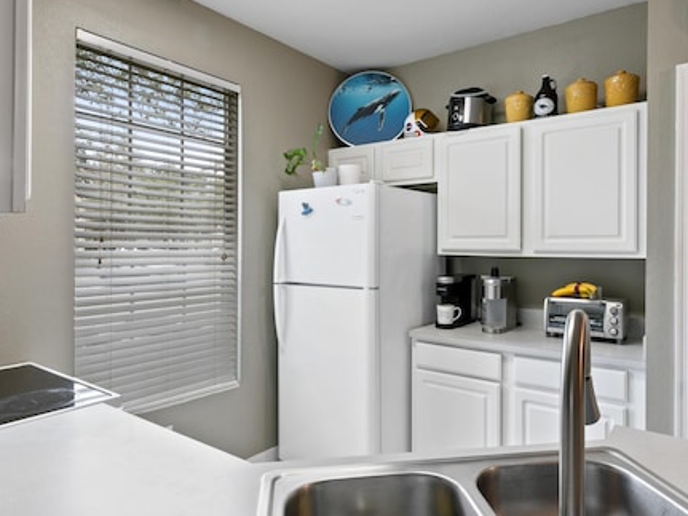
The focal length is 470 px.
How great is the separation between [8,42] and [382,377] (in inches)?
83.3

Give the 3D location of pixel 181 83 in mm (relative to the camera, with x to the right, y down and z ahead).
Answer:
(-856, -928, 2566)

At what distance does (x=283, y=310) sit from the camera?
287 centimetres

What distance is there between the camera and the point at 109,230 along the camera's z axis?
2311 millimetres

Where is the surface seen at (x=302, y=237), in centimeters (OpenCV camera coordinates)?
(-23, -12, 279)

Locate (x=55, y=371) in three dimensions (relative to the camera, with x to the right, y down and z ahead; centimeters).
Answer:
(-116, 46, 203)

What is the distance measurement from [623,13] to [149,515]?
303 centimetres

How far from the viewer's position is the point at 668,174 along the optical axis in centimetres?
180

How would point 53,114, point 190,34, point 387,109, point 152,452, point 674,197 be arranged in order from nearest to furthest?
point 152,452, point 674,197, point 53,114, point 190,34, point 387,109

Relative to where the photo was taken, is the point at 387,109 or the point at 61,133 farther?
the point at 387,109

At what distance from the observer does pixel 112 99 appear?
2303mm

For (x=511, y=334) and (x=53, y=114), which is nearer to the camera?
(x=53, y=114)

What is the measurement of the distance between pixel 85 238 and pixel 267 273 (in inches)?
41.5

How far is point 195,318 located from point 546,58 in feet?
8.33

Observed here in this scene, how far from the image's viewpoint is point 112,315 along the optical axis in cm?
233

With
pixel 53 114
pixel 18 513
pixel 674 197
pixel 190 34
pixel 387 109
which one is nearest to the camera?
pixel 18 513

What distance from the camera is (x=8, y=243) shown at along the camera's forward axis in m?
2.00

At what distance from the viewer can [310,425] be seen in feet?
9.16

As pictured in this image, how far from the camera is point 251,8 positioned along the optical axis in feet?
8.60

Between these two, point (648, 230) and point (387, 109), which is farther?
point (387, 109)

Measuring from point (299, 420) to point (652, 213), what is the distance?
84.6 inches

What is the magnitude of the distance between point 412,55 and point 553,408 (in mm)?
2403

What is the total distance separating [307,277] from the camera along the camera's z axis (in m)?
2.77
